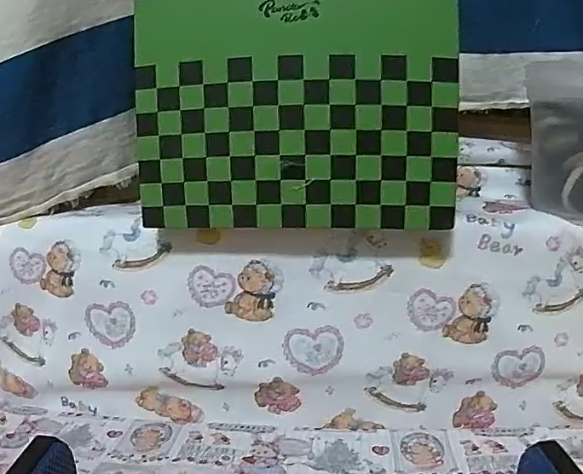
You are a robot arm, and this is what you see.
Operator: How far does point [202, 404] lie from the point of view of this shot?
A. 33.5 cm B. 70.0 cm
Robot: A
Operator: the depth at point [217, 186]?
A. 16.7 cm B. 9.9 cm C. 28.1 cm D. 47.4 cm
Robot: C
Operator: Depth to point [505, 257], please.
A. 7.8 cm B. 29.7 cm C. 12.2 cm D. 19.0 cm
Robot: B
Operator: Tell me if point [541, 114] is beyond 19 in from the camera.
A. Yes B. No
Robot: B
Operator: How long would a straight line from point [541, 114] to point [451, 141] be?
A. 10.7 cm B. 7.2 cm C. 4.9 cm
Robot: A
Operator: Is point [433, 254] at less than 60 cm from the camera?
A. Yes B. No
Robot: A
